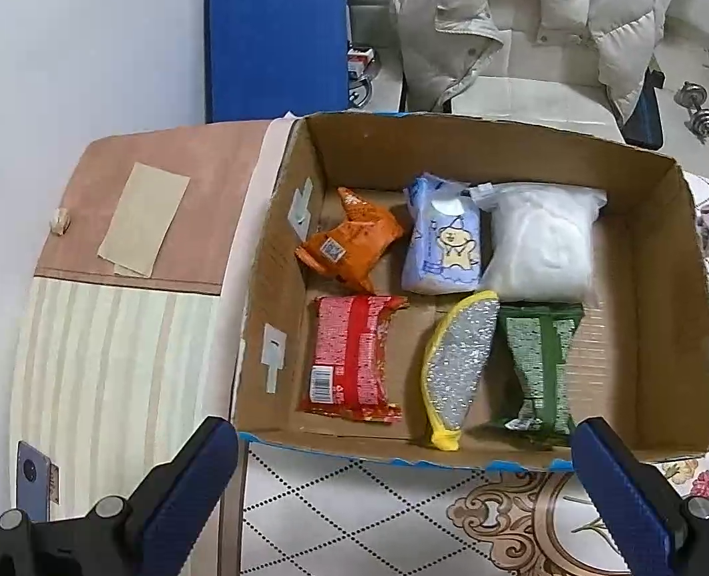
Let me know the depth of pixel <535, 138>.
Somewhere near 29.0 cm.

Depth estimate for pixel <326, 120>, please.
The depth is 31.2 cm.

Which is farther away in this picture, pixel <452, 399> or pixel <193, 281>?
Pixel <193, 281> is deeper.

What's the z-distance of pixel <506, 123> from the camera?
It's about 28.3 cm away.

Tell me if pixel <264, 308> is beyond 69 cm from the camera.
No

Straight-line distance, pixel <506, 123> to pixel <535, 138>?
Estimated: 2.9 cm.

I'd like to know the distance between pixel <553, 480> and pixel <326, 120>.
Best guess: 36.0 cm.

